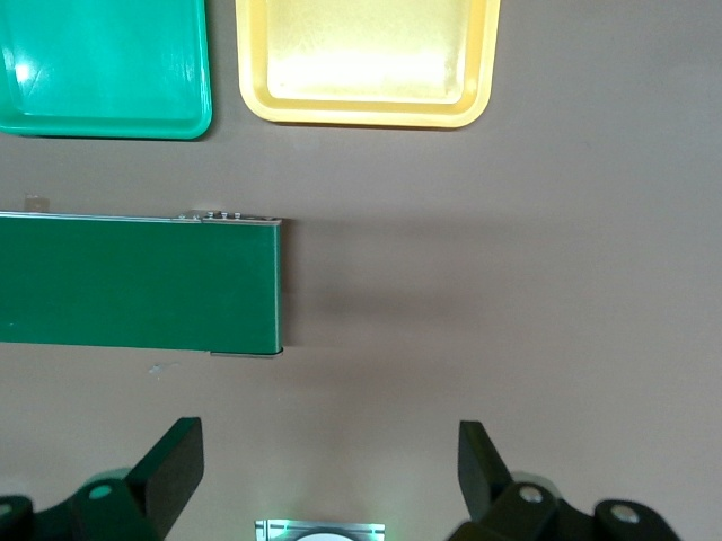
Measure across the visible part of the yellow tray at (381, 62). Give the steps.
Actual size ≈ 26.5 cm
Edges: (239, 63), (492, 63)
Size in the image = 492 - 239 = 253 px
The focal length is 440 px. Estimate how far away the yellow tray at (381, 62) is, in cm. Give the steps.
Distance from the camera = focal length · actual size / size in the image = 440 · 26.5 / 253 = 46.1 cm
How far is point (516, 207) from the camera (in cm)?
51.8
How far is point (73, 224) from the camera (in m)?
0.460
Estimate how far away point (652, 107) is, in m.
0.483
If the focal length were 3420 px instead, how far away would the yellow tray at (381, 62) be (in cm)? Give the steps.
Distance from the camera = focal length · actual size / size in the image = 3420 · 26.5 / 253 = 358.2 cm
